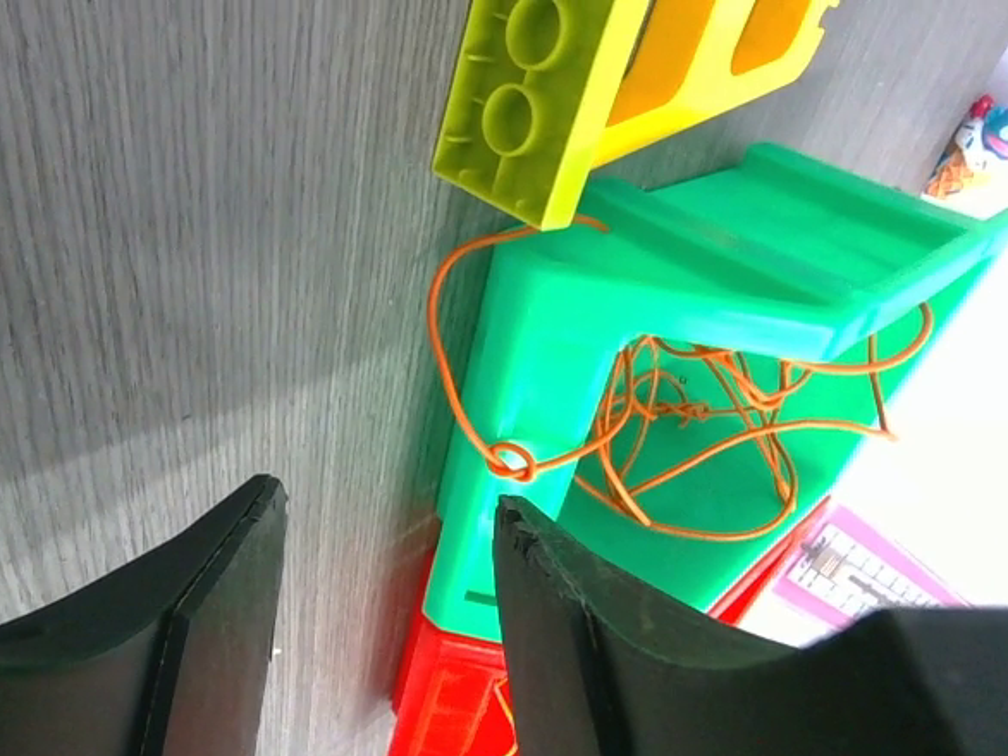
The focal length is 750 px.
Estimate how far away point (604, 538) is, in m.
0.244
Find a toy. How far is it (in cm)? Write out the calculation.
Pixel: (1003, 130)
Edges: (968, 116), (1002, 162)
Apparent size = sqrt((1002 - 968)^2 + (162 - 116)^2) = 57 px
Actual size ≈ 3.3 cm
Depth = focal length * actual size / apparent size = 750 * 3.3 / 57 = 43.4 cm
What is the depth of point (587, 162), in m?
0.139
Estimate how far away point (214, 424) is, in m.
0.156
